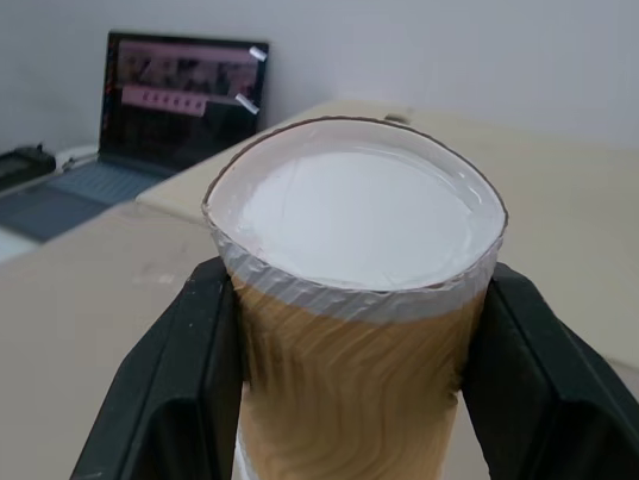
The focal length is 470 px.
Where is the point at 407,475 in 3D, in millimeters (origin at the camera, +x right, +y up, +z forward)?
(16, -43, 86)

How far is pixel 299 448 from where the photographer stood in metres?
0.080

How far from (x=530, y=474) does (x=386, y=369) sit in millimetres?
24

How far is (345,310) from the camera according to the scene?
2.56 inches

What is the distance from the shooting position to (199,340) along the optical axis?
66 millimetres

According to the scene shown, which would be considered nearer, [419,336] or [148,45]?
[419,336]

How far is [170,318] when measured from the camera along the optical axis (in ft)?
0.237

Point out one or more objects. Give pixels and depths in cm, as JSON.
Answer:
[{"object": "tan paper cup", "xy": [351, 209], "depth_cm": 8.1}]

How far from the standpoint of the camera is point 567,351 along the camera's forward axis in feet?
0.217

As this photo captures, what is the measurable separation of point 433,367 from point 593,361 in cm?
2.2

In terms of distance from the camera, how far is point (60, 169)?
79.1 centimetres

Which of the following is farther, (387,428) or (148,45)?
(148,45)

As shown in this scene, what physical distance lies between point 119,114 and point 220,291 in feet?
2.752

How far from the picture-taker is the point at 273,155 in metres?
0.095

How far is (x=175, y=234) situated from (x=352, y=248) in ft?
0.968

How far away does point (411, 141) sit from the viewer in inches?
3.79

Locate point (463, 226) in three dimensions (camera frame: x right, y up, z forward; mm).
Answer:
(23, 2, 78)
